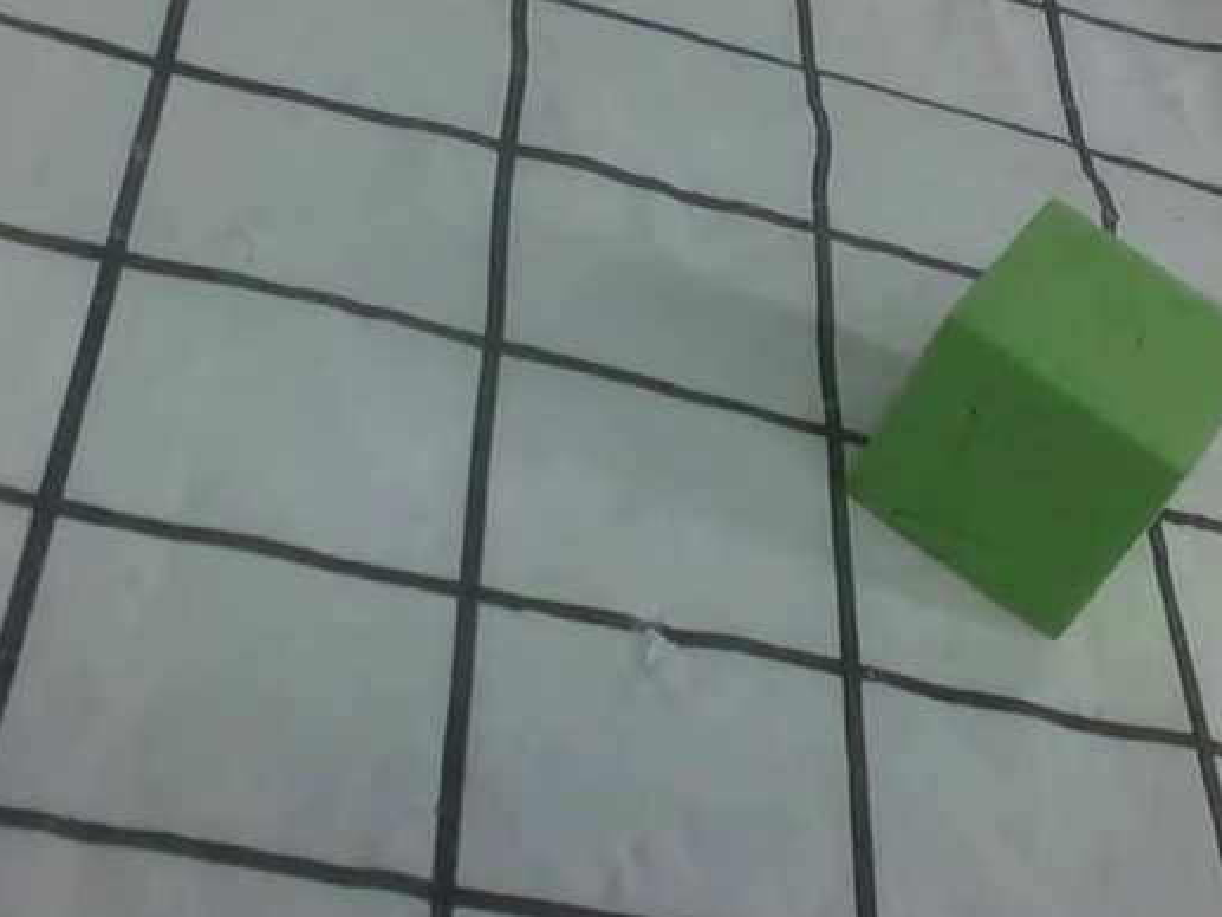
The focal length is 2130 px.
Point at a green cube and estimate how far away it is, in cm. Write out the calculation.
Pixel: (1081, 374)
Edges: (945, 566), (1159, 268)
Span in pixels = √((1159 − 945)² + (566 − 268)²) = 367 px
Real span ≈ 4.7 cm
Depth = focal length × real span / span in pixels = 2130 × 4.7 / 367 = 27.3 cm
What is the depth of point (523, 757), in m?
0.238
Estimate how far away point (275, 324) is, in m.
0.268
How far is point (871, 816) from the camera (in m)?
0.249
